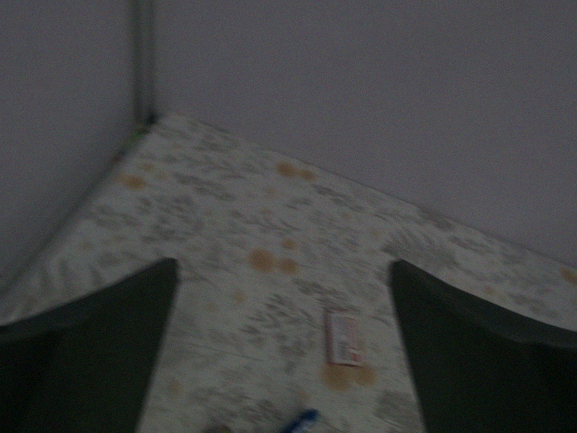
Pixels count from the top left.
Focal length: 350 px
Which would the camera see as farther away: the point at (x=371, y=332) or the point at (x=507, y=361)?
the point at (x=371, y=332)

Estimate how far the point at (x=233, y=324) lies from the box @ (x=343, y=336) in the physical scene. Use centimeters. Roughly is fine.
14 cm

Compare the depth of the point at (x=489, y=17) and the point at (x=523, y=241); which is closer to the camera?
the point at (x=489, y=17)

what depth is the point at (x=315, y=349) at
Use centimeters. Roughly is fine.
45 cm

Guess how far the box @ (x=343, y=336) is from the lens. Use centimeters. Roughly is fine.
45 cm

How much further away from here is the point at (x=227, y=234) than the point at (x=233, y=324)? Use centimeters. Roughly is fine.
8 cm

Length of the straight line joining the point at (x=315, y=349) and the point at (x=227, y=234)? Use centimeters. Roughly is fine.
20 cm

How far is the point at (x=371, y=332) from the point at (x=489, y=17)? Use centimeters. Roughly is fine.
43 cm

